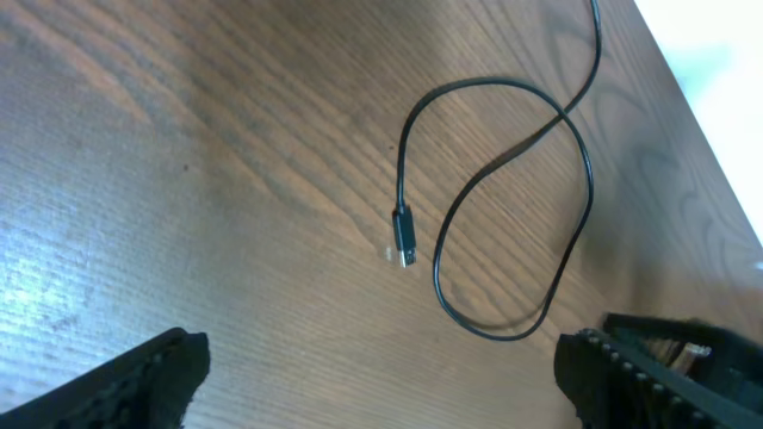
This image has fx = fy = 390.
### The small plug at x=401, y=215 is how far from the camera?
Roughly 28.4 cm

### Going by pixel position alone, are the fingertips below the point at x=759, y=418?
No

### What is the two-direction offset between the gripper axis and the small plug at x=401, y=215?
1.3 cm to the right, then 5.3 cm down

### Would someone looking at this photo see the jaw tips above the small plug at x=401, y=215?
No

